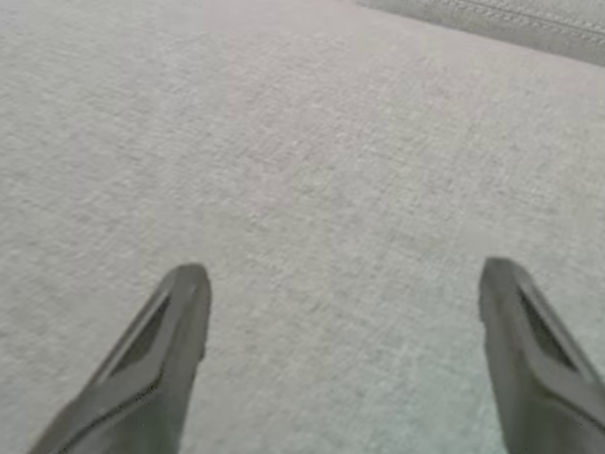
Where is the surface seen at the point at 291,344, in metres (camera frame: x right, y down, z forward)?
(-0.002, 0.026, 0.146)

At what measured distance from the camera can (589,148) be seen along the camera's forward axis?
0.712ft

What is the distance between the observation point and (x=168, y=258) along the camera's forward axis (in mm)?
164

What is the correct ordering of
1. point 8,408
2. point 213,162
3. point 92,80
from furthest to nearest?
point 92,80, point 213,162, point 8,408

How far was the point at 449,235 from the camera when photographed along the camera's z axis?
17.5cm

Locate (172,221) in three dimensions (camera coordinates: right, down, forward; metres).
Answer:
(-0.033, -0.001, 0.174)

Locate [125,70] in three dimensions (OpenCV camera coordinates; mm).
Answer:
(-61, -54, 237)

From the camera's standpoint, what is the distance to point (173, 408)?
0.088m

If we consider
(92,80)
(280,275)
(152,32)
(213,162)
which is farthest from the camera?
(152,32)

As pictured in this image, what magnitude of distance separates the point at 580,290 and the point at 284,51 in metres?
0.146

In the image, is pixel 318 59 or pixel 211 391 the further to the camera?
pixel 318 59

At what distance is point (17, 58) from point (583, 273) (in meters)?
0.198

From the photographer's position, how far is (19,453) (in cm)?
12.5

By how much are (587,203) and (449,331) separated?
2.77 inches

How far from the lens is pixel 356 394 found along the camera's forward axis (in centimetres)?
13.7

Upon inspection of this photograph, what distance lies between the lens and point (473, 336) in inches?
5.88

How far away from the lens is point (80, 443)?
0.077m

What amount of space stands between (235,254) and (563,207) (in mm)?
94

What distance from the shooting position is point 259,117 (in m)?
0.215

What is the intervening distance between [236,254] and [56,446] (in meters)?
0.091

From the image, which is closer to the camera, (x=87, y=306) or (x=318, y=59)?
(x=87, y=306)

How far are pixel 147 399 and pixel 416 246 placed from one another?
0.101 meters

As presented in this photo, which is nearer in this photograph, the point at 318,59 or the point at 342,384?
the point at 342,384
